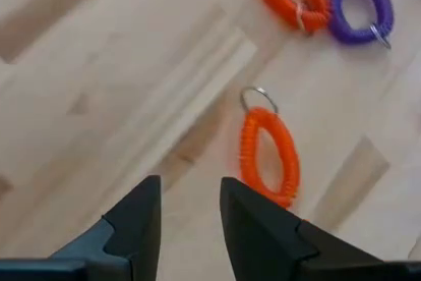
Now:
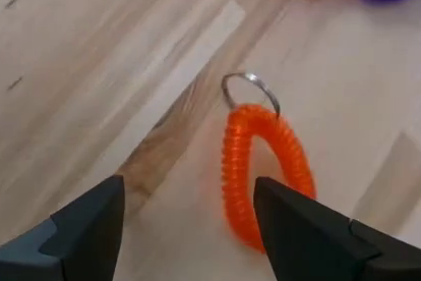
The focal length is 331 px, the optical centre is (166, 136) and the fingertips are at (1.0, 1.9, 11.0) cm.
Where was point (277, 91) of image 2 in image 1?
[277, 99]
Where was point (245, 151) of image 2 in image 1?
[255, 138]
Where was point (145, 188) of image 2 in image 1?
[189, 159]
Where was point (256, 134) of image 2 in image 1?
[262, 127]
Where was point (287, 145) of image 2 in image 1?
[282, 136]
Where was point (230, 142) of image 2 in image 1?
[245, 131]
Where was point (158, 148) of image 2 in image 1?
[199, 132]
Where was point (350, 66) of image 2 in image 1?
[327, 87]
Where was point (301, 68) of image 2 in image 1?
[294, 86]
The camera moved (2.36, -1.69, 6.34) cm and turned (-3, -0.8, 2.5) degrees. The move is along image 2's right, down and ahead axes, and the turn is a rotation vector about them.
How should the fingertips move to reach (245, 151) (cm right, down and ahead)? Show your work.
Match in image 1: (255, 138)
Lens distortion: small
Corrected for the turn = (255, 138) rotated by (3, 0.8, -2.5) degrees = (260, 117)
Parallax in y = 117 − 151 = -34 px
Pixels from centre = 117 − 136 = -19 px
Depth = (focal length × move down − pixels from centre × move ahead) / parallax = (331 × (-1.69) − (-19) × 6.34) / (-34) = (-559.39 − (-120.46)) / (-34) = -438.93 / (-34) = 12.9 cm
Right of the camera = (x − centre x) × depth / focal length = (245 − 166) × 12.9 / 331 = 3.1 cm
Down from the camera = (y − centre y) × depth / focal length = (151 − 136) × 12.9 / 331 = 0.6 cm
From the fingertips = (right, down, depth) − fingertips = (3.1, 0.6, 12.9) − (1.0, 1.9, 11.0) = (2.1, -1.3, 1.9) cm
Between the fingers? no
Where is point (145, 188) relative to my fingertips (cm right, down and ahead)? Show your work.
Match in image 1: (189, 159)
Lens distortion: small
Corrected for the turn = (189, 159) rotated by (3, 0.8, -2.5) degrees = (194, 141)
Parallax in x = 194 − 145 = 49 px
Pixels from centre = 194 − 166 = 28 px
Depth = (focal length × move right − pixels from centre × move ahead) / parallax = (331 × 2.36 − 28 × 6.34) / 49 = (781.16 − 177.52) / 49 = 603.64 / 49 = 12.3 cm
Right of the camera = (x − centre x) × depth / focal length = (145 − 166) × 12.3 / 331 = -0.8 cm
Down from the camera = (y − centre y) × depth / focal length = (188 − 136) × 12.3 / 331 = 1.9 cm
From the fingertips = (right, down, depth) − fingertips = (-0.8, 1.9, 12.3) − (1.0, 1.9, 11.0) = (-1.8, 0.0, 1.3) cm
Between the fingers? maybe
